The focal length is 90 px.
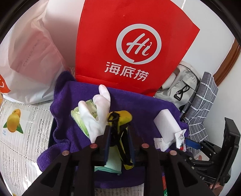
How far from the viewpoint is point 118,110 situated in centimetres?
23.0

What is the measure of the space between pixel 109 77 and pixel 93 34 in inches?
4.06

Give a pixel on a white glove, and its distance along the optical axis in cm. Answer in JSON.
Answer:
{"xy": [102, 108], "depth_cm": 15.0}

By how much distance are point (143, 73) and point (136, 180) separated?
0.732 ft

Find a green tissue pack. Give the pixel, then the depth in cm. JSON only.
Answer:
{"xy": [78, 116], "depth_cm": 16.1}

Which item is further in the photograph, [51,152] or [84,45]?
[84,45]

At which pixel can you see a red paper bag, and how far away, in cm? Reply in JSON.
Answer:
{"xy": [128, 42], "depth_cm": 13.4}

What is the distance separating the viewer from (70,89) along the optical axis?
0.186m

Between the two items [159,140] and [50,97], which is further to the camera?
[159,140]

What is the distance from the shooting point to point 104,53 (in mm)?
152

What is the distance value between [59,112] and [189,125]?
1.423ft

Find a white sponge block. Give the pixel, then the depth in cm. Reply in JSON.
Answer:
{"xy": [165, 125], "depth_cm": 21.2}

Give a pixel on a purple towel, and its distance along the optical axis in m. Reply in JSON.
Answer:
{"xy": [84, 96], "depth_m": 0.202}

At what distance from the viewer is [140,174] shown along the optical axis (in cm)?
15.2

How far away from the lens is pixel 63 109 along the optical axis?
0.515 ft

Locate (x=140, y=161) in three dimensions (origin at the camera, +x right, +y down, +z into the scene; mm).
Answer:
(16, 44, 60)

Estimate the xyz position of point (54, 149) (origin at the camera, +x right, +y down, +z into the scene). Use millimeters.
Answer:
(-107, 75, 113)

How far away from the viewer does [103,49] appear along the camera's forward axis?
0.476ft

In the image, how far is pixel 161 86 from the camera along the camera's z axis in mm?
263

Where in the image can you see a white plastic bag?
[30, 57]

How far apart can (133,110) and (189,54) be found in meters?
0.340

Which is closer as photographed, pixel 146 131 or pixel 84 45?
pixel 84 45

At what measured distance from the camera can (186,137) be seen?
0.731 ft
